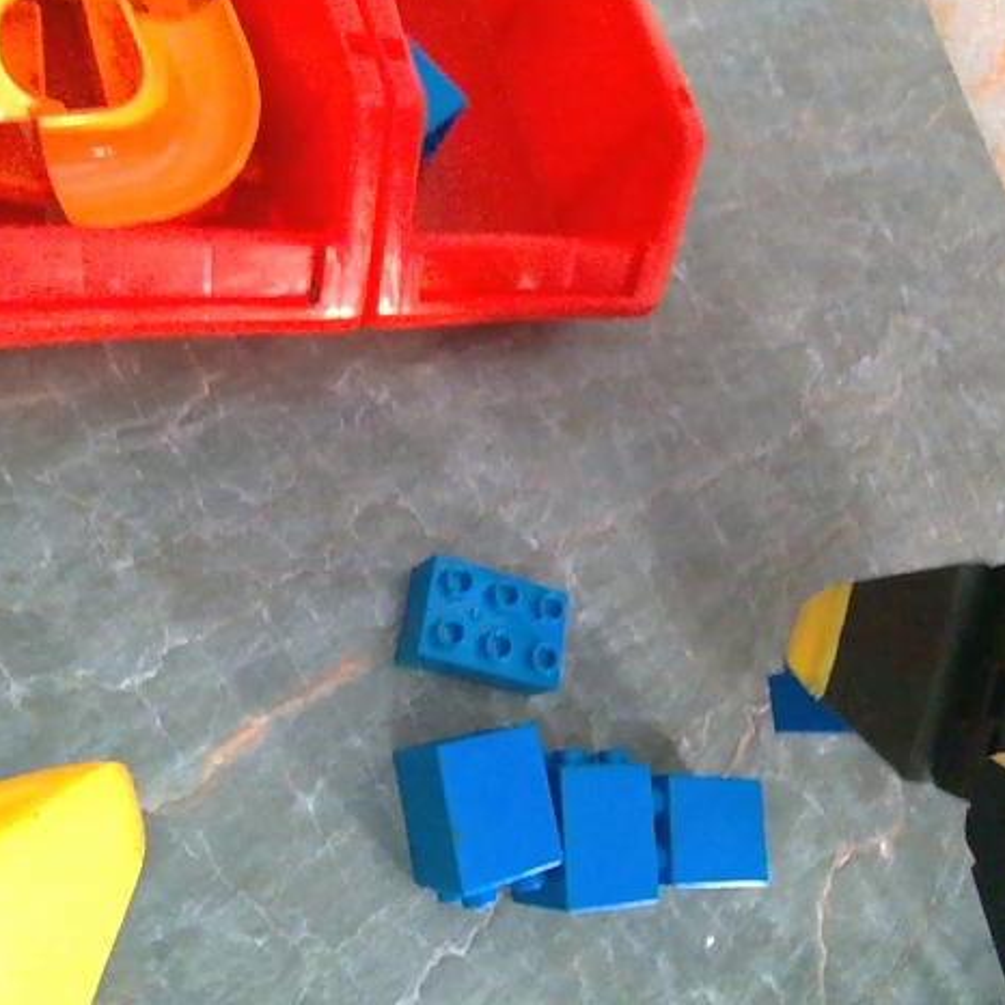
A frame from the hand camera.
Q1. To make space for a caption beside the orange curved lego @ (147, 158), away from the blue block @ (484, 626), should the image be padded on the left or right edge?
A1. left

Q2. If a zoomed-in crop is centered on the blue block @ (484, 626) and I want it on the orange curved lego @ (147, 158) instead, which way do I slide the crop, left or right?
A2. left

